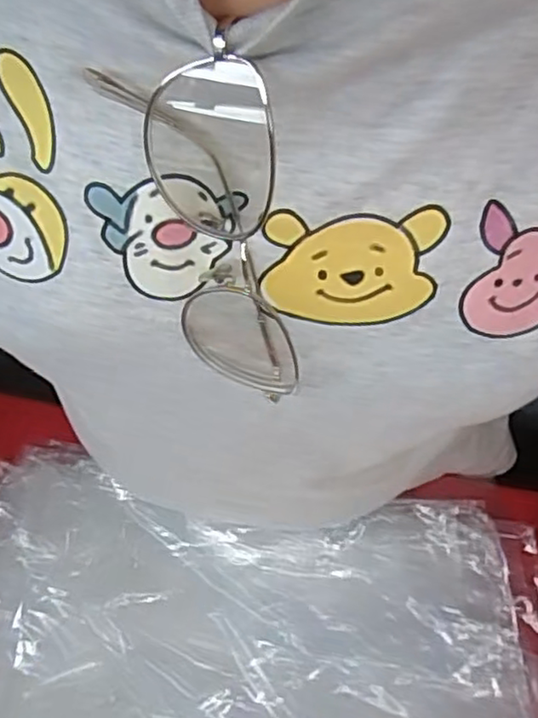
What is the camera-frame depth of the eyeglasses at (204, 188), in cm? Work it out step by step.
Opposite edges: (173, 71), (292, 392)
Real size across the line of sight ≈ 11.6 cm
Size in pixels = sqrt((292 - 173)^2 + (392 - 71)^2) = 342 px
Focal length ≈ 650 px
Depth = focal length * real size / size in pixels = 650 * 11.6 / 342 = 22.0 cm
